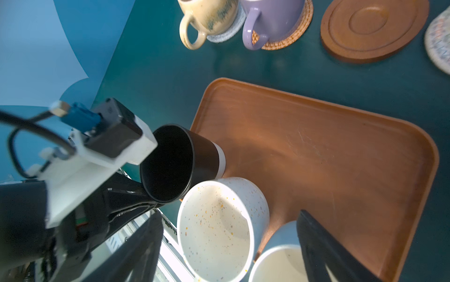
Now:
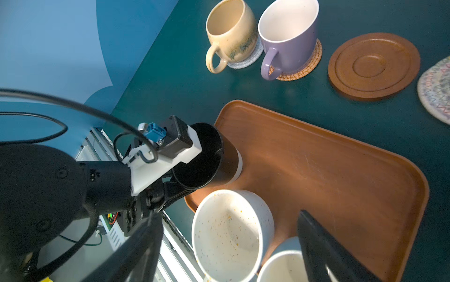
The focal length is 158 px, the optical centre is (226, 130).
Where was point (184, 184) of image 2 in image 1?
moved
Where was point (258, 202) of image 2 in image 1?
[248, 190]
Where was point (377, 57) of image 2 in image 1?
[378, 8]
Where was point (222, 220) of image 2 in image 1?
[214, 210]
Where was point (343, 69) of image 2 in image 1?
[337, 27]
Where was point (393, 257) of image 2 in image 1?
[398, 232]
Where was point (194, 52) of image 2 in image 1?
[170, 29]
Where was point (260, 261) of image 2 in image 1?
[253, 256]
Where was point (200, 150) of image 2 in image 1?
moved
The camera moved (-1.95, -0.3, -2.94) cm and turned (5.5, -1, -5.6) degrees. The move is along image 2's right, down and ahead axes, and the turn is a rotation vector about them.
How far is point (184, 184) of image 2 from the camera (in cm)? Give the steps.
In image 1: it moved, so can't triangulate
Estimated depth: about 20.4 cm
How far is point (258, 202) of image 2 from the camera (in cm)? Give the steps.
In image 1: (248, 190)
Lens distortion: small
Without the rotation = (248, 190) rotated by (-5.5, 1, 5.6) degrees = (245, 210)
Disparity in x = 245 - 258 = -13 px
Pixels from centre = 245 - 226 = 19 px
Depth = (focal length * move right - pixels from centre * move ahead) / disparity = (158 * (-1.95) - 19 * (-2.94)) / (-13) = (-308.1 - (-55.86)) / (-13) = -252.24 / (-13) = 19.4 cm
